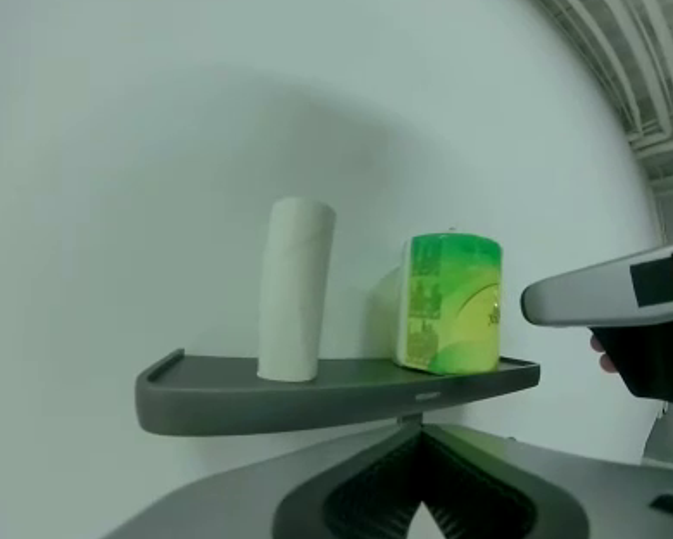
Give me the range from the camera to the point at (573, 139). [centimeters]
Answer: Somewhere near 49.4 cm.
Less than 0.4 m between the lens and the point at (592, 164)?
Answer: nope
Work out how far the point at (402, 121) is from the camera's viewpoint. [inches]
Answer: I'd say 11.4 in.
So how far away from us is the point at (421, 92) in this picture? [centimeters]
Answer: I'd estimate 31.0 cm.
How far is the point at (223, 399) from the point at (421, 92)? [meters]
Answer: Roughly 0.389 m.
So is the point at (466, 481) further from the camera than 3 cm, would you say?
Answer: yep
